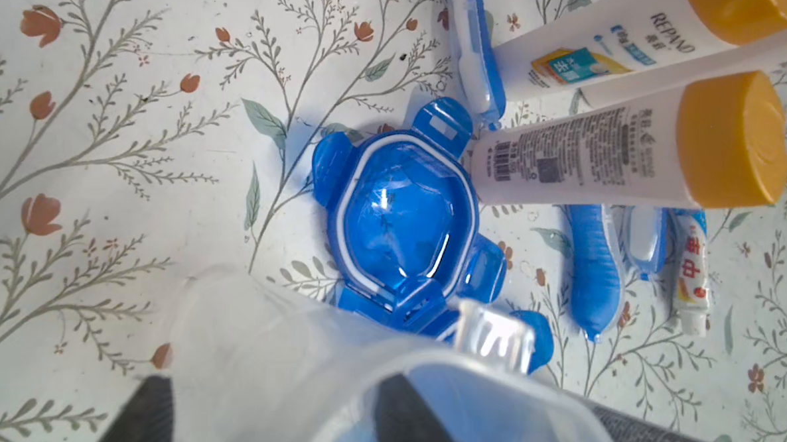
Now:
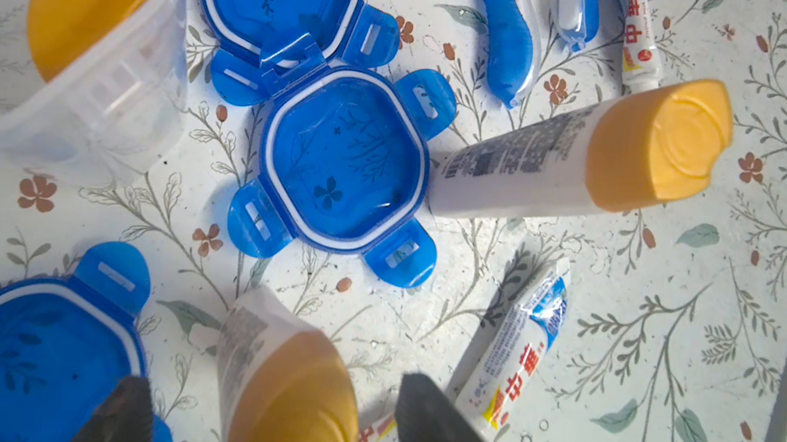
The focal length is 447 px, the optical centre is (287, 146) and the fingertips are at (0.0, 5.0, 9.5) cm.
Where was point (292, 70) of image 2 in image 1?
[419, 313]
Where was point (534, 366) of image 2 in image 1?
out of view
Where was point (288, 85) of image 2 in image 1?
[415, 329]
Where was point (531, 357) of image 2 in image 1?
out of view
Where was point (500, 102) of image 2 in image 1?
[582, 331]
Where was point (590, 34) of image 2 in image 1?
[657, 264]
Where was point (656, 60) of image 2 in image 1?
[707, 296]
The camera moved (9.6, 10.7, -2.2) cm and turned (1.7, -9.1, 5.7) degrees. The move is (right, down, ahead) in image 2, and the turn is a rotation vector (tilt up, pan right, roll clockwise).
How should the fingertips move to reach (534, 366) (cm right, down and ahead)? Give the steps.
Match in image 1: out of view, so can't triangulate
Depth by eye ≈ 20.9 cm
Right of the camera ≈ 11.6 cm
Down from the camera ≈ 9.7 cm
Offset = (right, down, depth) - fingertips = (11.6, 9.7, 20.9) - (0.0, 5.0, 9.5) = (11.6, 4.7, 11.4) cm
Would the fingertips close on that exact spot? no
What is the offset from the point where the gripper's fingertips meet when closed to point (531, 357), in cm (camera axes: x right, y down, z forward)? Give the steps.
Match in image 1: out of view, so can't triangulate
Depth by eye ≈ 21.0 cm
Right of the camera ≈ 11.5 cm
Down from the camera ≈ 9.4 cm
Offset = (right, down, depth) - fingertips = (11.5, 9.4, 21.0) - (0.0, 5.0, 9.5) = (11.5, 4.4, 11.5) cm
Would the fingertips close on that exact spot? no
